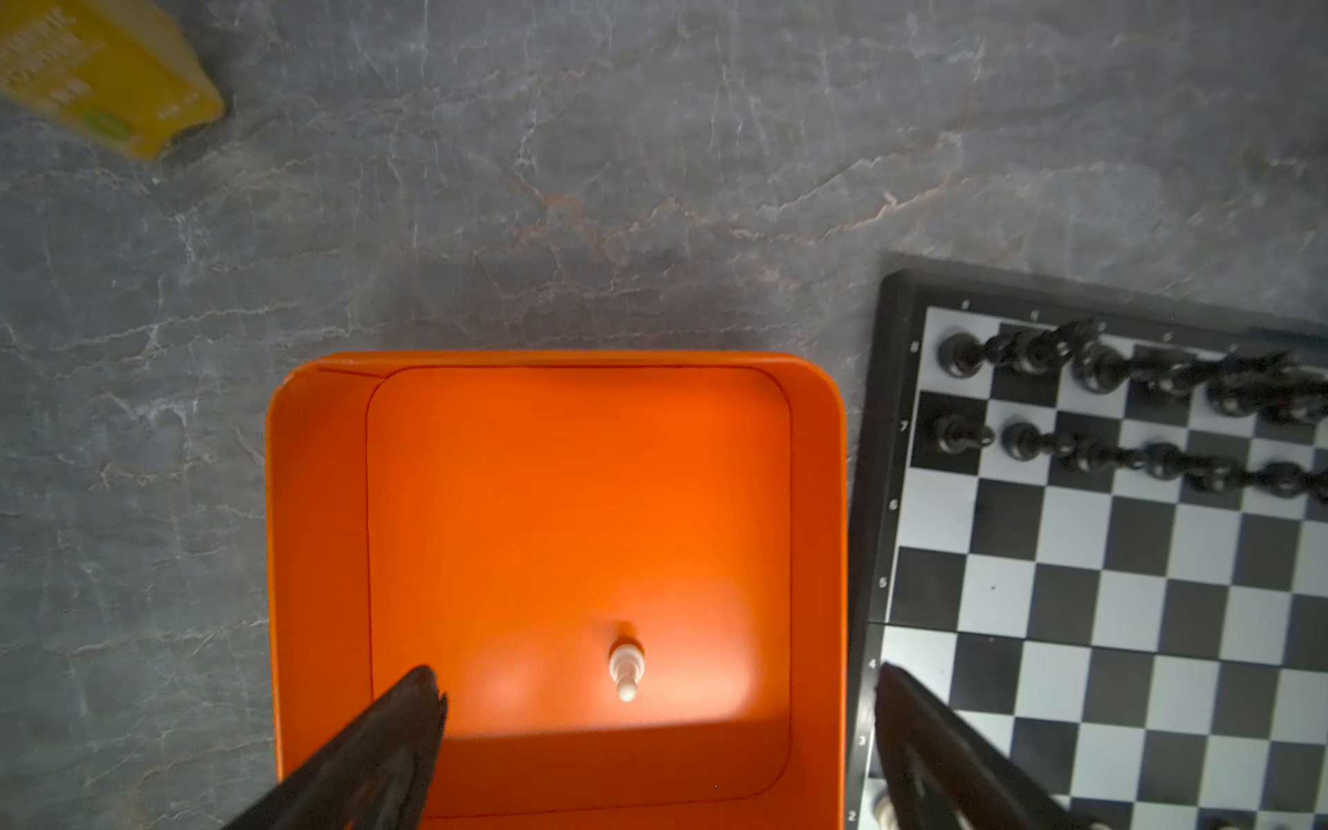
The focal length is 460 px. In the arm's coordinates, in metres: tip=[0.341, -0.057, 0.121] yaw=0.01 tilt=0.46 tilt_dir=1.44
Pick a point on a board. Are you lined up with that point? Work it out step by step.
Board: at (1104, 609)
Spot straight below the gripper: (636, 544)
Gap right in the image ≈ 0.208 m
Gap up in the image ≈ -0.028 m
Image right, in the arm's axes = (cos(yaw), sin(yaw)) = (cos(0.01), sin(0.01)) = (1.000, 0.010)
Image up, in the arm's axes = (-sin(yaw), cos(yaw)) = (-0.010, 1.000)
Move = gap right × image right + gap up × image up = 0.208 × (1.000, 0.010) + (-0.028) × (-0.010, 1.000) = (0.208, -0.026) m
New position = tip + move = (0.341, -0.057) + (0.208, -0.026) = (0.549, -0.083) m
Distance to move = √(0.208² + (-0.026)²) = 0.210 m
Lined up (within 0.02 m)? 0.210 ≥ 0.02, so no
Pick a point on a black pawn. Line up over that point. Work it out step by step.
Black pawn: at (961, 436)
Spot straight below the gripper: (636, 544)
Gap right in the image ≈ 0.129 m
Gap up in the image ≈ 0.045 m
Image right, in the arm's axes = (cos(yaw), sin(yaw)) = (cos(0.01), sin(0.01)) = (1.000, 0.010)
Image up, in the arm's axes = (-sin(yaw), cos(yaw)) = (-0.010, 1.000)
Move = gap right × image right + gap up × image up = 0.129 × (1.000, 0.010) + 0.045 × (-0.010, 1.000) = (0.129, 0.046) m
New position = tip + move = (0.341, -0.057) + (0.129, 0.046) = (0.470, -0.011) m
Distance to move = √(0.129² + 0.046²) = 0.137 m
Lined up to begin with (within 0.02 m)? 0.137 ≥ 0.02, so no
